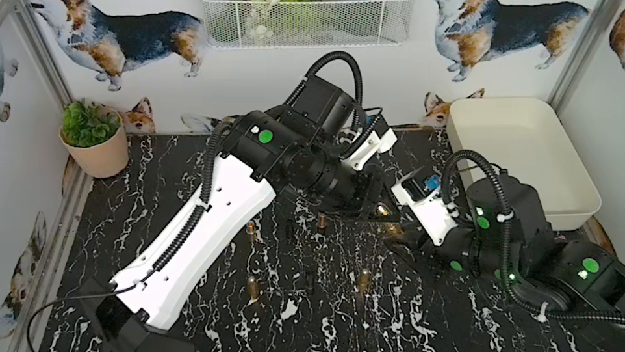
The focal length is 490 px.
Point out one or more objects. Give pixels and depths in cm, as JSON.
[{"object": "small potted green plant", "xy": [95, 135], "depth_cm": 105.2}]
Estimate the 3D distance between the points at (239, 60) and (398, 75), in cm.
37.6
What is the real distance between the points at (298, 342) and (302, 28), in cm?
58.1
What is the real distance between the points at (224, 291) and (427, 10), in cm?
70.7
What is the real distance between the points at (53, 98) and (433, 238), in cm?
94.1
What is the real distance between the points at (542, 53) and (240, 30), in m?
0.702
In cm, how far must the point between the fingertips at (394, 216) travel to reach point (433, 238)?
8.8
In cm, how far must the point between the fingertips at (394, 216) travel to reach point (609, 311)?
28.3
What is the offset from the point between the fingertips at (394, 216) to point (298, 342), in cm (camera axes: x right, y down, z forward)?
-13.3, 25.1, 21.9
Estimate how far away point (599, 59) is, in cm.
106.7
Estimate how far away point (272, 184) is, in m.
0.507
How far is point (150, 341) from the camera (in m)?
0.447
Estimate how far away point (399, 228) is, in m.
0.682
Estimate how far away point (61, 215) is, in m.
1.140
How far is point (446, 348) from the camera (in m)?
0.888
